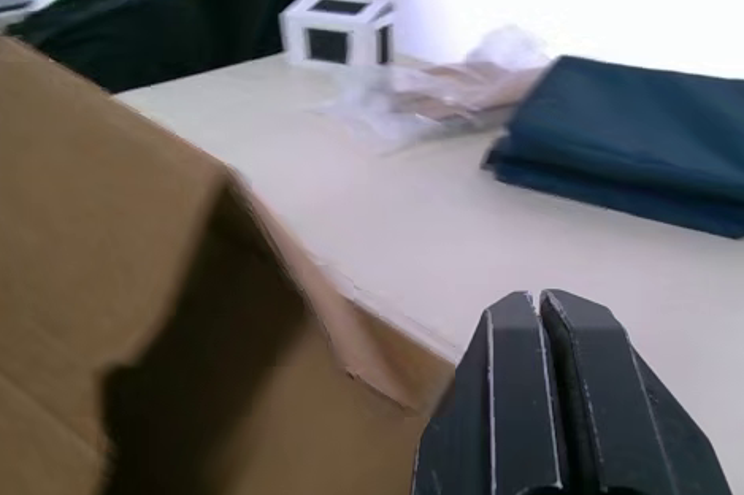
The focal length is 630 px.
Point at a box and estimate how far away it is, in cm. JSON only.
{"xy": [337, 29], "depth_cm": 73.1}
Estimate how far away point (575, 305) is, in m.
0.085
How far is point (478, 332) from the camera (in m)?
0.082
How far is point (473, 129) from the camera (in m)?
0.590
